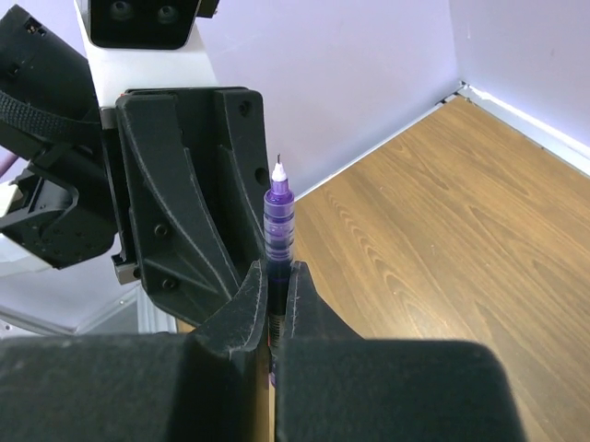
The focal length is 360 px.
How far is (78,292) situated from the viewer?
0.784m

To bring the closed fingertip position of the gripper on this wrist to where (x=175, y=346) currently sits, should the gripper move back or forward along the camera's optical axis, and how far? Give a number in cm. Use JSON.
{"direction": "back", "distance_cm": 11.4}

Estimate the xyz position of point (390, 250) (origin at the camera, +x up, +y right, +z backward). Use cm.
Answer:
(-4.5, 15.0, -58.6)

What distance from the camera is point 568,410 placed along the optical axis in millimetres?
384

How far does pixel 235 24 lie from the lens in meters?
0.547

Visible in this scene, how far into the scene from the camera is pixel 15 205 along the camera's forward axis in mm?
252

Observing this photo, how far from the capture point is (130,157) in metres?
0.153

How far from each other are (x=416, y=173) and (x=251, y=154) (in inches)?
21.11

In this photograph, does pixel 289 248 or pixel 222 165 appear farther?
pixel 222 165

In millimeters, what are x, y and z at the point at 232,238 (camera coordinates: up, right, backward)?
(-7, -31, -174)

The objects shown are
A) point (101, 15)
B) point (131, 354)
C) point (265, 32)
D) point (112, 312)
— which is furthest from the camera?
point (112, 312)

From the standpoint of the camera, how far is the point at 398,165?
0.678 metres

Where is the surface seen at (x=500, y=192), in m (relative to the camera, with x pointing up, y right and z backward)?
(0.046, 0.314, -0.557)

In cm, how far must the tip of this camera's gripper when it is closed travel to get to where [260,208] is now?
3.3

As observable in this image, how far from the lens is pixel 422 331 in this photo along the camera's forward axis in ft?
1.620

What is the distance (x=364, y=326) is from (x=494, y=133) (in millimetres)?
403

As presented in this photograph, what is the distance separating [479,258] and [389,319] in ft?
0.511

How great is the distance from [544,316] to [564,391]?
0.281ft

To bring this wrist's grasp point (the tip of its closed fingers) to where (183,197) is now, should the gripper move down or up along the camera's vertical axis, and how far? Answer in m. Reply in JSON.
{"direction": "up", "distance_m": 0.030}

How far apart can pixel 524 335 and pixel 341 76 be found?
0.504 m

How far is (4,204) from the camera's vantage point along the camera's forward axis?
10.08 inches

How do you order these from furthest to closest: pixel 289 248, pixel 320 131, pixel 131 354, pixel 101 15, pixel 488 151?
pixel 320 131 → pixel 488 151 → pixel 101 15 → pixel 289 248 → pixel 131 354

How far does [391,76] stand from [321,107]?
15.0 cm

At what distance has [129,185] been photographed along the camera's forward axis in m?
0.158

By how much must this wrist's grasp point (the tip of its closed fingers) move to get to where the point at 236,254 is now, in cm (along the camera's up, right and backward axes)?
(0.5, -2.3, -2.1)

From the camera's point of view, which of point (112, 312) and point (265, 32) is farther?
point (112, 312)

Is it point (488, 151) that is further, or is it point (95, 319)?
point (95, 319)
